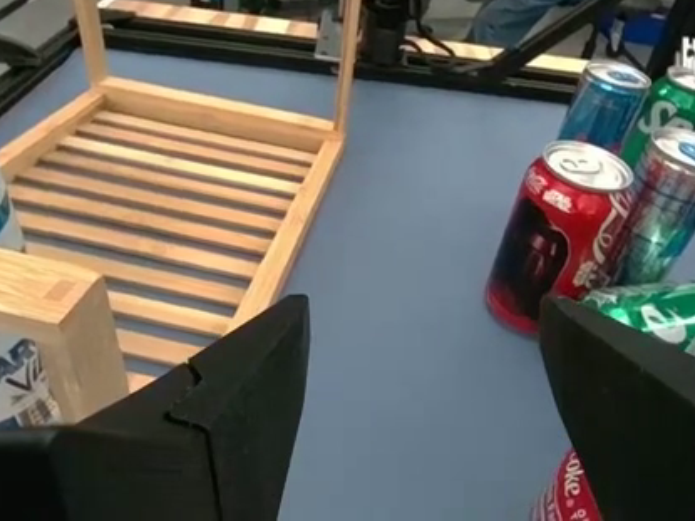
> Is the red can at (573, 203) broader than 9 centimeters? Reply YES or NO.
NO
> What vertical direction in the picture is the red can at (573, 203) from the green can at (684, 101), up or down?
down
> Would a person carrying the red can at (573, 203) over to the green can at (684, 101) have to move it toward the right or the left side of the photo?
right
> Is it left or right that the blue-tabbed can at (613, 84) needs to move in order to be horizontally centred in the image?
left
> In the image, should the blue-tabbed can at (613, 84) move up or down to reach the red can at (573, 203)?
down
